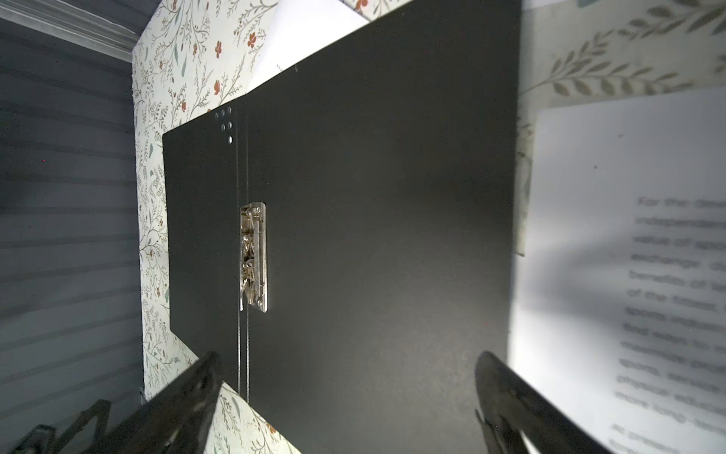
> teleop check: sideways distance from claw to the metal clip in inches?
left by 4 inches
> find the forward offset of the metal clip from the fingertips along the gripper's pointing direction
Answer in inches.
6 inches
